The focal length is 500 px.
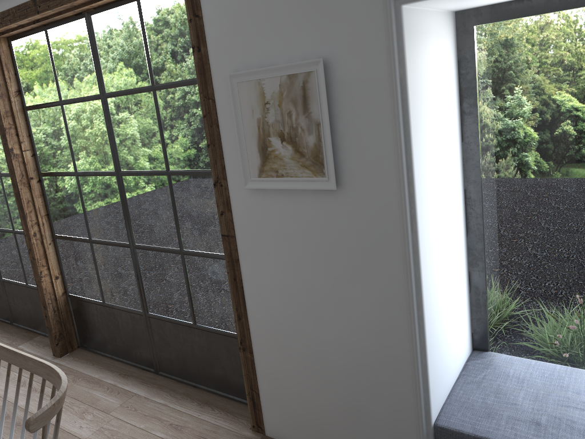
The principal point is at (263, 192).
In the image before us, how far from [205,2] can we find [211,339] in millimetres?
1714

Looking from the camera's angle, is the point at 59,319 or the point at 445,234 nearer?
the point at 445,234

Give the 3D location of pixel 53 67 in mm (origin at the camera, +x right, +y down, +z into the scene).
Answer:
(-1229, -730, 2958)

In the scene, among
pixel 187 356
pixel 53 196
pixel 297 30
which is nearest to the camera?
pixel 297 30

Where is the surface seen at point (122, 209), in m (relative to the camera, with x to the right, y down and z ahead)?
(-0.81, 0.10, 2.90)

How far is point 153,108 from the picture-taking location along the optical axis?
8.37ft

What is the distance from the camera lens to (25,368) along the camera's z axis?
181 cm

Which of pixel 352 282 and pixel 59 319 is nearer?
pixel 352 282

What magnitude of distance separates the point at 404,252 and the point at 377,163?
327 mm

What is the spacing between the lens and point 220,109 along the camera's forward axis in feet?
6.92

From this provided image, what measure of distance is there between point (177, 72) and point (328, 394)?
1.61 m

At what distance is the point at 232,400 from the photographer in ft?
9.03

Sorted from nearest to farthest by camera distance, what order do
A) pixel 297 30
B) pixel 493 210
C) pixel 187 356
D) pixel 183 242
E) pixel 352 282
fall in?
pixel 297 30
pixel 352 282
pixel 493 210
pixel 183 242
pixel 187 356

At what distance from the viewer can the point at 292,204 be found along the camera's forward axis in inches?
79.2

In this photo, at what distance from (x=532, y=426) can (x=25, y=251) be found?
3.35 m

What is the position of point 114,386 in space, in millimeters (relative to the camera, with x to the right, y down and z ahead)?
(-895, 1173, 3049)

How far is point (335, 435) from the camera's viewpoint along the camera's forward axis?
2.18m

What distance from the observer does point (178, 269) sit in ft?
9.02

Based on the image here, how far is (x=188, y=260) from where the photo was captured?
2.68 m

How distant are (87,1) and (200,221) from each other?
4.06ft

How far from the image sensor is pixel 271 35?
6.17 ft

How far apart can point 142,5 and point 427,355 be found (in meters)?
1.99

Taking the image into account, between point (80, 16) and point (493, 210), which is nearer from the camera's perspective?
point (493, 210)
